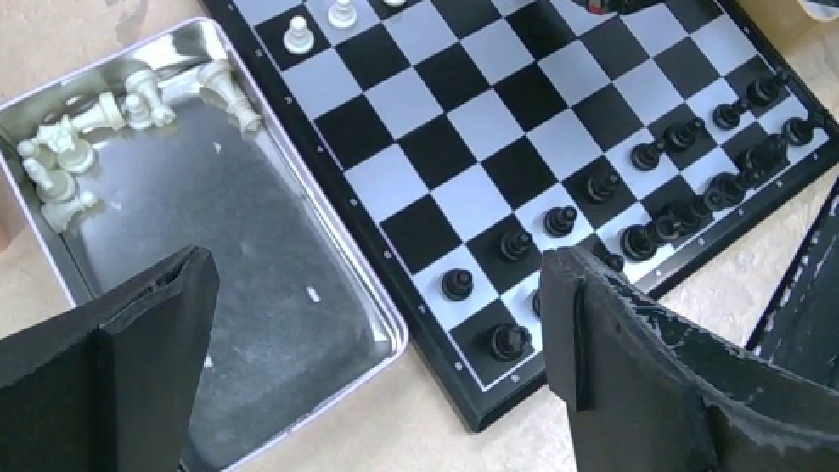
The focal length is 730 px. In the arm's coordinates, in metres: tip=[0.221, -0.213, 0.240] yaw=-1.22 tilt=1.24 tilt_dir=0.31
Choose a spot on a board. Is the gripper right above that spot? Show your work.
Board: at (486, 94)
Where the gripper would land: (346, 374)
Gap right in the image ≈ 0.070 m
Gap up in the image ≈ 0.147 m
Image right, in the arm's axes = (cos(yaw), sin(yaw)) = (cos(-1.22), sin(-1.22)) = (0.344, -0.939)
Image up, in the arm's axes = (-sin(yaw), cos(yaw)) = (0.939, 0.344)
Move = gap right × image right + gap up × image up = 0.070 × (0.344, -0.939) + 0.147 × (0.939, 0.344) = (0.162, -0.015) m
Target = tip + move = (0.221, -0.213) + (0.162, -0.015) = (0.383, -0.228) m
Distance to move = √(0.162² + (-0.015)²) = 0.163 m
Lined up (within 0.02 m)? 0.163 ≥ 0.02, so no
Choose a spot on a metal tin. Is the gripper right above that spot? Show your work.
Metal tin: at (206, 187)
Where the gripper would land: (346, 374)
Gap right in the image ≈ -0.076 m
Gap up in the image ≈ 0.090 m
Image right, in the arm's axes = (cos(yaw), sin(yaw)) = (cos(-1.22), sin(-1.22)) = (0.344, -0.939)
Image up, in the arm's axes = (-sin(yaw), cos(yaw)) = (0.939, 0.344)
Move = gap right × image right + gap up × image up = -0.076 × (0.344, -0.939) + 0.090 × (0.939, 0.344) = (0.058, 0.102) m
Target = tip + move = (0.221, -0.213) + (0.058, 0.102) = (0.279, -0.111) m
Distance to move = √(0.058² + 0.102²) = 0.117 m
Lined up (within 0.02 m)? 0.117 ≥ 0.02, so no
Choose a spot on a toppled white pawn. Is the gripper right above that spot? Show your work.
Toppled white pawn: at (61, 213)
Where the gripper would land: (346, 374)
Gap right in the image ≈ -0.140 m
Gap up in the image ≈ 0.069 m
Image right, in the arm's axes = (cos(yaw), sin(yaw)) = (cos(-1.22), sin(-1.22)) = (0.344, -0.939)
Image up, in the arm's axes = (-sin(yaw), cos(yaw)) = (0.939, 0.344)
Move = gap right × image right + gap up × image up = -0.140 × (0.344, -0.939) + 0.069 × (0.939, 0.344) = (0.017, 0.155) m
Target = tip + move = (0.221, -0.213) + (0.017, 0.155) = (0.238, -0.058) m
Distance to move = √(0.017² + 0.155²) = 0.156 m
Lined up (within 0.02 m)? 0.156 ≥ 0.02, so no
